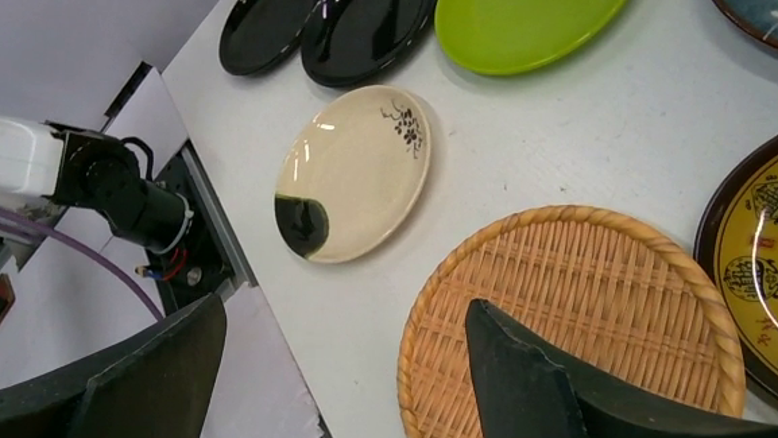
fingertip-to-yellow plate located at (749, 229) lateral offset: Right: 0.191 meters.
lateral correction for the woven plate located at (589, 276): Right.
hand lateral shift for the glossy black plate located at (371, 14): Right: 0.008 meters.
